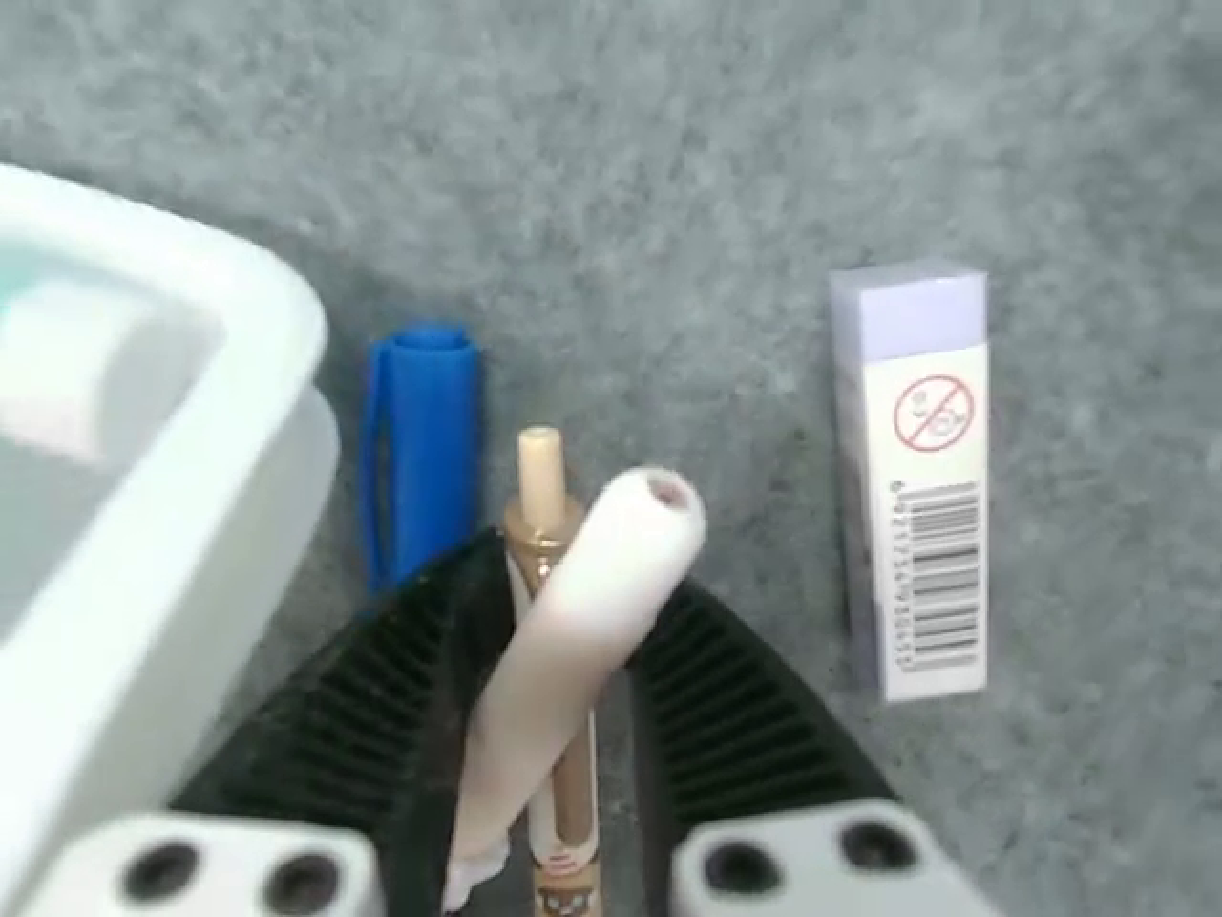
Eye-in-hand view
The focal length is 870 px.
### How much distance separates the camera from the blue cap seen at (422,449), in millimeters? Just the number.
117

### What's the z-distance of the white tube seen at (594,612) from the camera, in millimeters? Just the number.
100

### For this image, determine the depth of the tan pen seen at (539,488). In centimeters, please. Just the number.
11.7

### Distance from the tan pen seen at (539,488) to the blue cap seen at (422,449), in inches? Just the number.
0.6

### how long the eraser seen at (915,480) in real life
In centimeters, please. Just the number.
6.0

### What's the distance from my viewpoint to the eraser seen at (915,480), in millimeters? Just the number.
111

